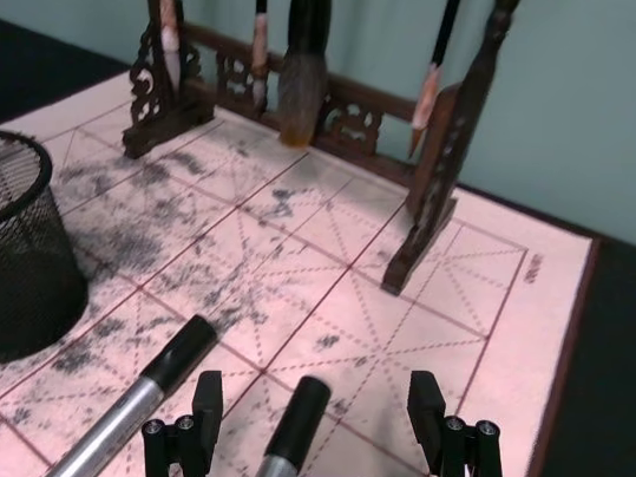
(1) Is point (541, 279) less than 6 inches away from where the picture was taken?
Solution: No
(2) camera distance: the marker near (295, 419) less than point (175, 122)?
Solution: Yes
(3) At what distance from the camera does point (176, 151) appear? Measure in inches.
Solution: 16.3 inches
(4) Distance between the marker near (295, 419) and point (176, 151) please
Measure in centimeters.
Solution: 27.5 centimeters
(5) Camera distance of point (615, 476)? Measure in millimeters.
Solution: 238 millimeters
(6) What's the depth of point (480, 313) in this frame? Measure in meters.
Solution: 0.309 meters
